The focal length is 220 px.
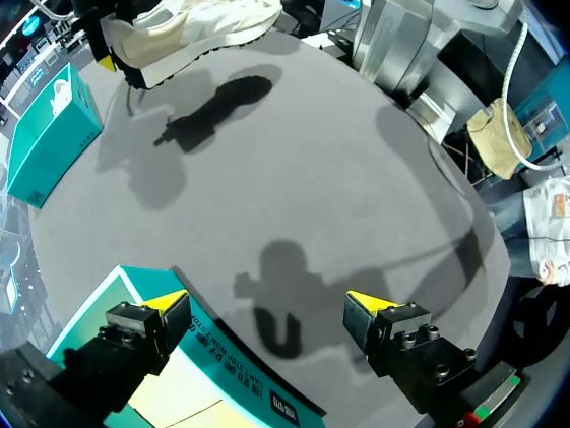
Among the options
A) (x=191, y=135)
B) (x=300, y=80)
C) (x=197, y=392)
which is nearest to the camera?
(x=197, y=392)

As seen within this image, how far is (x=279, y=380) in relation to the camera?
26.7 centimetres

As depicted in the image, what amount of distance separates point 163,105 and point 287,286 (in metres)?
0.46

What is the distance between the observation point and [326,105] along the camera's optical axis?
1.361ft

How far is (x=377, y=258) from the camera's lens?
13.15 inches

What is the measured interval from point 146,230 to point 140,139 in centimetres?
20.4

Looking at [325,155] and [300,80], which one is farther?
[300,80]

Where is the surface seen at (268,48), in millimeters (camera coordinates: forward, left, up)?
(469, 41, 463)

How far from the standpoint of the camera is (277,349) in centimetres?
28.3

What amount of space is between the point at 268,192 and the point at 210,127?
0.18 meters

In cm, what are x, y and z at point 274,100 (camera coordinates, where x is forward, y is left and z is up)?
(40.8, 2.0, 23.9)

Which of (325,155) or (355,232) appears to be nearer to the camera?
(355,232)

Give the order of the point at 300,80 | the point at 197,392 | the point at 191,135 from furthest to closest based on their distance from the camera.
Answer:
the point at 300,80, the point at 191,135, the point at 197,392

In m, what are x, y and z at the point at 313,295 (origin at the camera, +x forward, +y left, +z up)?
(0.311, -0.044, -0.124)

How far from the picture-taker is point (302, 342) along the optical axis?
0.29 metres

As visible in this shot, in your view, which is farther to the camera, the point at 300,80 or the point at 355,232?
the point at 300,80

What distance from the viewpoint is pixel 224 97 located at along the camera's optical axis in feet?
1.32

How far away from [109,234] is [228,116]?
12.94 inches

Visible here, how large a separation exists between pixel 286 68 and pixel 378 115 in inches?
9.79

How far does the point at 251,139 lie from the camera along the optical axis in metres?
0.38

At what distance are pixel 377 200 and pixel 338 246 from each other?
0.374 ft

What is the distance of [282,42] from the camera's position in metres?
0.48

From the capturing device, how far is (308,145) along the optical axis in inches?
14.99
